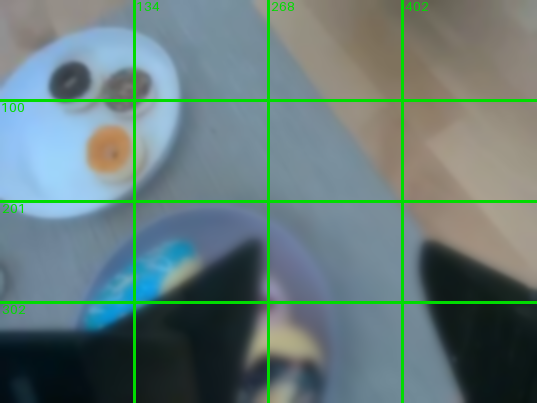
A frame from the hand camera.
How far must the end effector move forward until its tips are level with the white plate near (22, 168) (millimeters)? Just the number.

240

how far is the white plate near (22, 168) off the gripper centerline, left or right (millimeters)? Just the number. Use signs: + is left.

292

